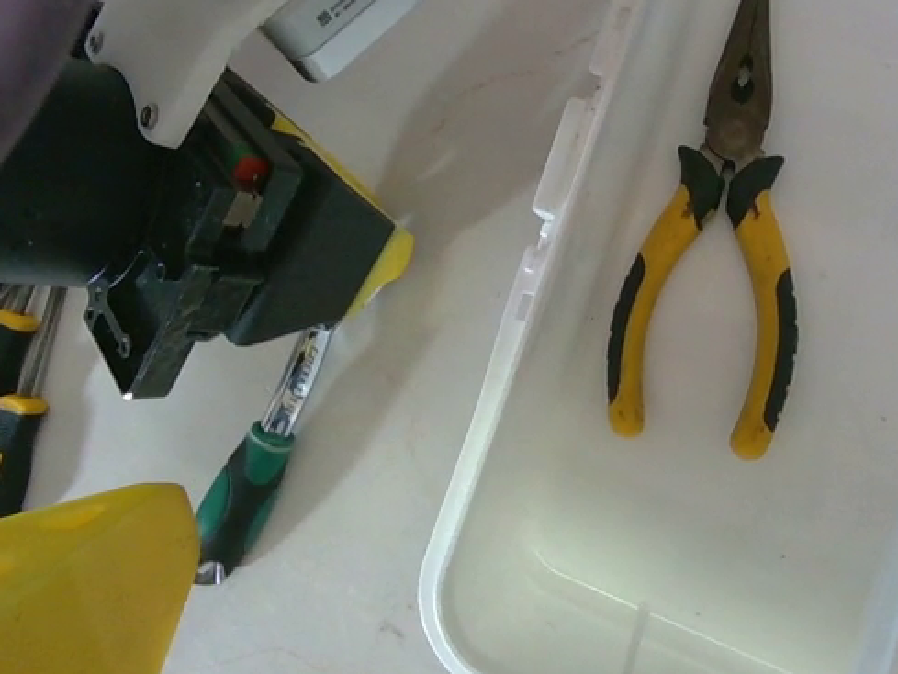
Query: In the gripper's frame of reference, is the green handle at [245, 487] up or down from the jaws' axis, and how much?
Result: Down by 117 millimeters
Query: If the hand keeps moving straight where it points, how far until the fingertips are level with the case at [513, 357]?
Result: 85 millimeters
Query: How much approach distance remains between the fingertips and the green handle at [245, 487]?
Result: 126 millimeters
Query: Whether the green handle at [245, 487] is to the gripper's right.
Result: Nope
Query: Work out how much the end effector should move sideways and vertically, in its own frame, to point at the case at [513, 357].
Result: Left by 10 millimeters and down by 31 millimeters
